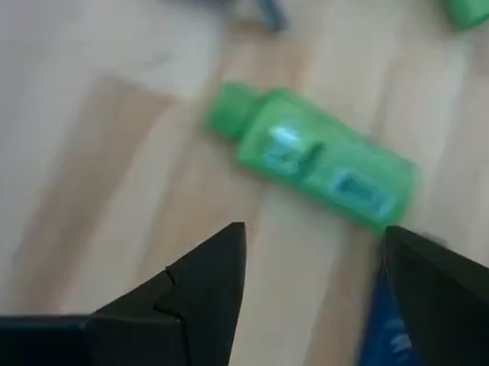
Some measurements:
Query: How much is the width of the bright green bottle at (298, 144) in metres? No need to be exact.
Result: 0.03 m.
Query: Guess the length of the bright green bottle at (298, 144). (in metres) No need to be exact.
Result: 0.10 m.
